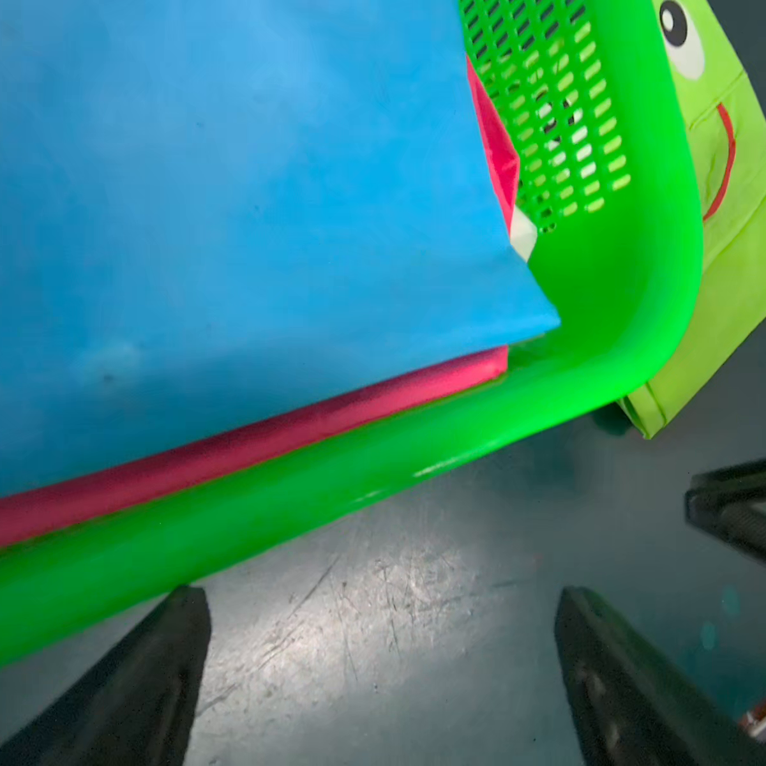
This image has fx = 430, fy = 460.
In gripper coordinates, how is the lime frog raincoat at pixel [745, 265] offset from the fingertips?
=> Right: 25.4 cm, up: 1.7 cm, forward: 24.0 cm
